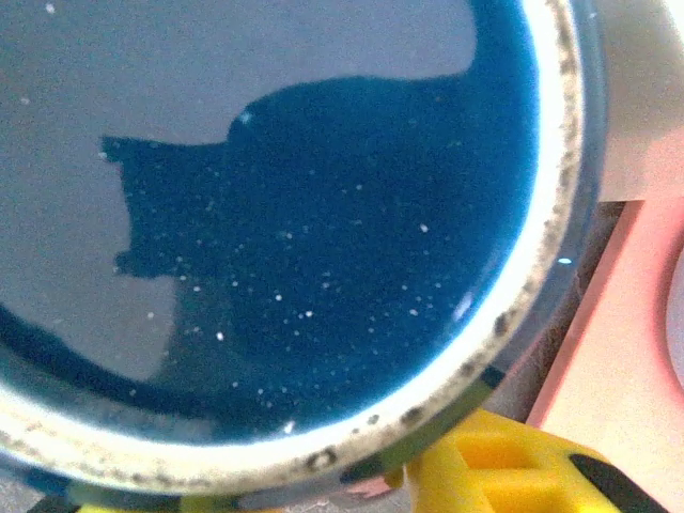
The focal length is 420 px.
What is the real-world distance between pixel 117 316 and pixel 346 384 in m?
0.022

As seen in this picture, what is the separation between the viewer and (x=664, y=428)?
5.81 inches

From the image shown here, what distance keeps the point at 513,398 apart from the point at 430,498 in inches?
3.41

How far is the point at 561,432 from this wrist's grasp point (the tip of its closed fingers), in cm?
8.9

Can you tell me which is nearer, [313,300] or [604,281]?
[313,300]

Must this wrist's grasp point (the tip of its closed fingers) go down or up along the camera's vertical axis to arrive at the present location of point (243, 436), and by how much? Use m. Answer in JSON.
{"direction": "up", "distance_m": 0.018}

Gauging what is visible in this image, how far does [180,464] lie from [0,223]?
2.8 cm

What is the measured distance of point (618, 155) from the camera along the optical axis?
13.0cm

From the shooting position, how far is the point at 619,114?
12.8cm

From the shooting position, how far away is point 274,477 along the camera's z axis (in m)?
0.040

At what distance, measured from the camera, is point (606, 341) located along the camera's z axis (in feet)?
0.450

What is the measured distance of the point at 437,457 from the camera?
0.064 meters

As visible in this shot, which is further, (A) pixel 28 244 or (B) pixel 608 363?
(B) pixel 608 363

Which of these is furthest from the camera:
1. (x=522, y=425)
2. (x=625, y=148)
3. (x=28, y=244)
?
(x=625, y=148)

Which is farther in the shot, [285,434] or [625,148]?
[625,148]

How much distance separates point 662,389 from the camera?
0.472 ft

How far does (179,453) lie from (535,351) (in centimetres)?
12.7

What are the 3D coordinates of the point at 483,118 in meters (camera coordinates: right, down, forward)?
(0.014, -0.013, 0.041)

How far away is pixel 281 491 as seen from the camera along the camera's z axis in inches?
1.62

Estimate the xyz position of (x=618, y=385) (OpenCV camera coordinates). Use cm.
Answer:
(9.3, 4.5, 14.1)

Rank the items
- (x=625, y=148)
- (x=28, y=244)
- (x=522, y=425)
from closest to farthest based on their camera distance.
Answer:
(x=28, y=244) → (x=522, y=425) → (x=625, y=148)

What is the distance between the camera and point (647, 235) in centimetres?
13.3

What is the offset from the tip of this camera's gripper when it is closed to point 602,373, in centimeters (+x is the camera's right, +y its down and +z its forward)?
(8.5, 0.5, 4.5)

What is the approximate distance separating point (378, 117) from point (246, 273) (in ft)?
0.063

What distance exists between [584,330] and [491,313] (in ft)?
0.373

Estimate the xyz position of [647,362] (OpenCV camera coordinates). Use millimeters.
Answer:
(102, 37, 141)

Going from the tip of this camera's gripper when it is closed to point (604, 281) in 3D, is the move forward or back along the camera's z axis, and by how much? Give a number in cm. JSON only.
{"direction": "forward", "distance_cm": 4.0}
